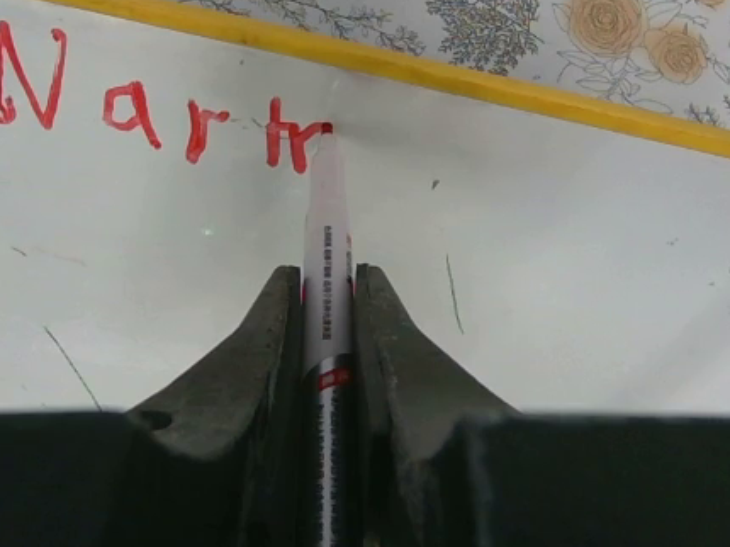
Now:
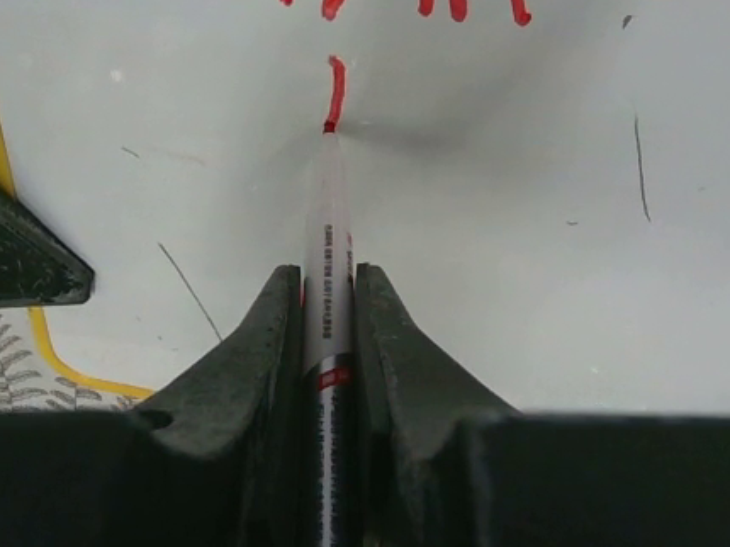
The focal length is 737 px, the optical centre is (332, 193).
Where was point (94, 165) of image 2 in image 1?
out of view
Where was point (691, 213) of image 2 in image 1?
[492, 329]
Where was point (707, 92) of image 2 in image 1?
[500, 240]
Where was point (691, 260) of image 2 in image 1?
[494, 365]
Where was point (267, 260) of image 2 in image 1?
[142, 344]
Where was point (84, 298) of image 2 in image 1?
out of view
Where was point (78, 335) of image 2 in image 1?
out of view
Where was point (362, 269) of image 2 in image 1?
on the gripper
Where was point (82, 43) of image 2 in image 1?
out of view
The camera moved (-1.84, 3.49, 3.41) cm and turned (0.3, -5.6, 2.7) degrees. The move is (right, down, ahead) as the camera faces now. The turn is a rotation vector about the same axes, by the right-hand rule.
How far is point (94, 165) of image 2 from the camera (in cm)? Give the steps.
Same point in image 1: out of view, so can't triangulate
Depth by eye ≈ 21.3 cm
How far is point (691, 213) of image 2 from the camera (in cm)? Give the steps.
Same point in image 1: (492, 329)
Lens distortion: small
Without the rotation = (492, 329) rotated by (-0.3, 5.6, -2.7) degrees = (576, 327)
Disparity in x = 576 - 691 = -115 px
Pixels from centre = 576 - 332 = 244 px
Depth = (focal length × move right - pixels from centre × move ahead) / disparity = (737 × (-1.84) - 244 × 3.41) / (-115) = (-1356.08 - 832.04) / (-115) = -2188.12 / (-115) = 19.0 cm
